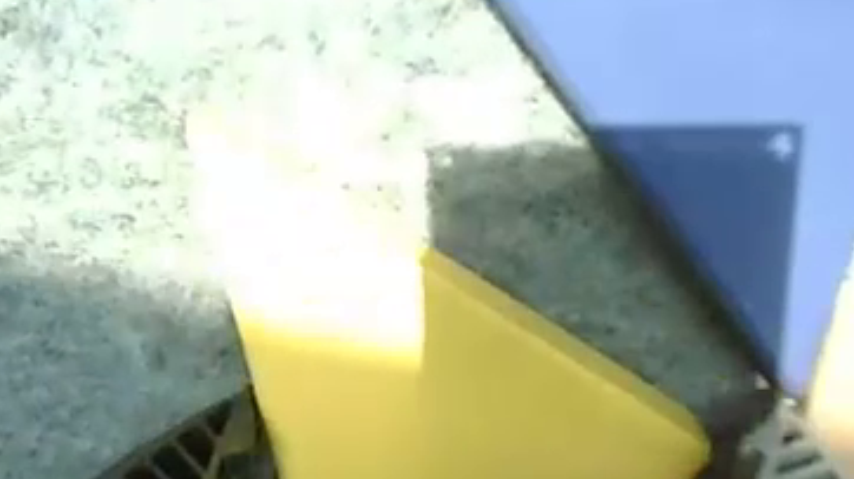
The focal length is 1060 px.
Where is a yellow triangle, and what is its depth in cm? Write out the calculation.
Pixel: (473, 461)
Edge pixels: (280, 460), (619, 368)
Span in the image = sqrt((619 - 280)^2 + (460 - 368)^2) = 351 px
Physical span: about 4.0 cm
Depth = focal length * physical span / span in the image = 1060 * 4.0 / 351 = 12.1 cm
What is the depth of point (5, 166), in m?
0.115
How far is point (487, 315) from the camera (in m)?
0.115
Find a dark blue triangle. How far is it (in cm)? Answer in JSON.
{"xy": [734, 60], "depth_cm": 10.3}
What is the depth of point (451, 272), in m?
0.117
